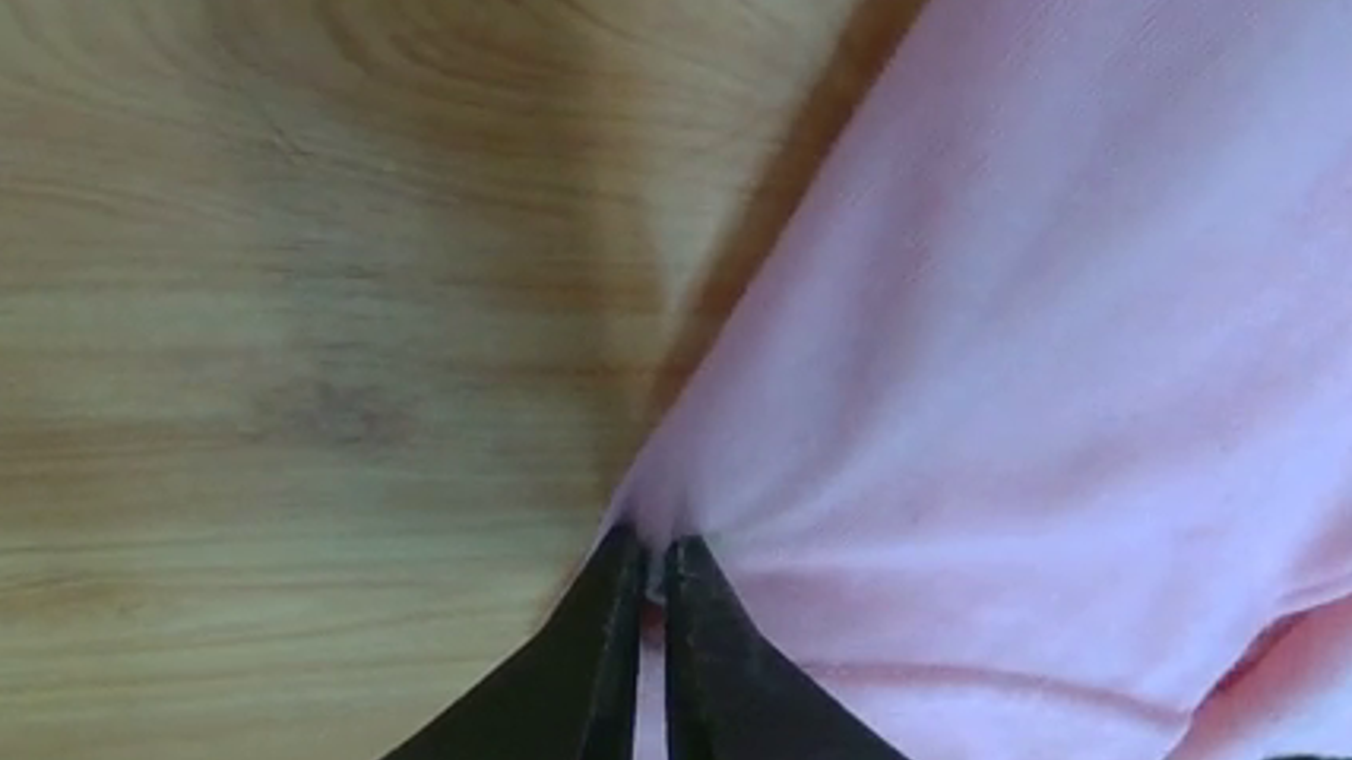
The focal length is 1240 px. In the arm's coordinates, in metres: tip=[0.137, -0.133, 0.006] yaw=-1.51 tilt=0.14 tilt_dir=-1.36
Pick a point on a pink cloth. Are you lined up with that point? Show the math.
Pink cloth: pixel (1166, 406)
Where the gripper would land: (648, 561)
Offset right in the picture ~ 0.057 m
Offset up in the picture ~ 0.023 m
Picture right, in the arm's axes = (cos(yaw), sin(yaw)) = (cos(-1.51), sin(-1.51)) = (0.061, -0.998)
Picture up, in the arm's axes = (-sin(yaw), cos(yaw)) = (0.998, 0.061)
Move = offset right * picture right + offset up * picture up = 0.057 * (0.061, -0.998) + 0.023 * (0.998, 0.061) = (0.026, -0.055) m
Target = tip + move = (0.137, -0.133) + (0.026, -0.055) = (0.163, -0.188) m
Distance to move = sqrt(0.026**2 + (-0.055)**2) = 0.061 m
Lined up (within 0.02 m)? 0.061 >= 0.02, so no
